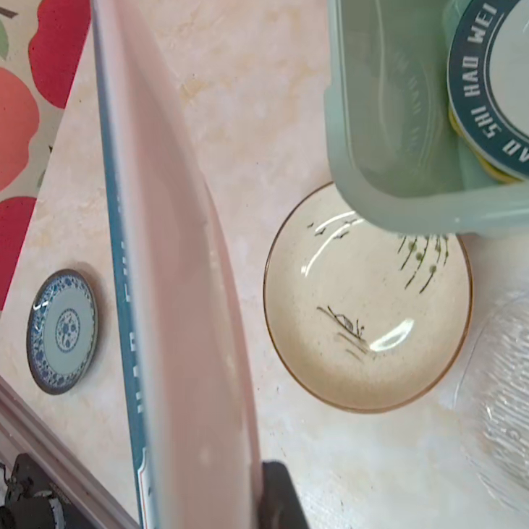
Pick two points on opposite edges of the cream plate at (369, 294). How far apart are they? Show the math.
Physical size ≈ 17.2 cm
Edge pixels: (266, 266), (458, 349)
Apparent size = √((458 − 266)² + (349 − 266)²) = 209 px
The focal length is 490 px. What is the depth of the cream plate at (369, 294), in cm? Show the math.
Depth = focal length × physical size / apparent size = 490 × 17.2 / 209 = 40.3 cm
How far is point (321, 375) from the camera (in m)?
0.411
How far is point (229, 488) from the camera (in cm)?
6.8
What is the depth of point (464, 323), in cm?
33.8
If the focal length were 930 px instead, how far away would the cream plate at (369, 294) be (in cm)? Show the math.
Depth = focal length × physical size / apparent size = 930 × 17.2 / 209 = 76.5 cm
